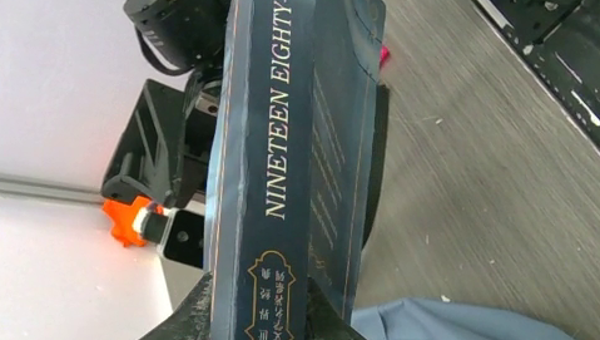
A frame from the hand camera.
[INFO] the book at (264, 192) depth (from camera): 0.101 meters
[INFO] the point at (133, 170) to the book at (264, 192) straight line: 0.245 meters
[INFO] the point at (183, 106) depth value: 0.298 meters
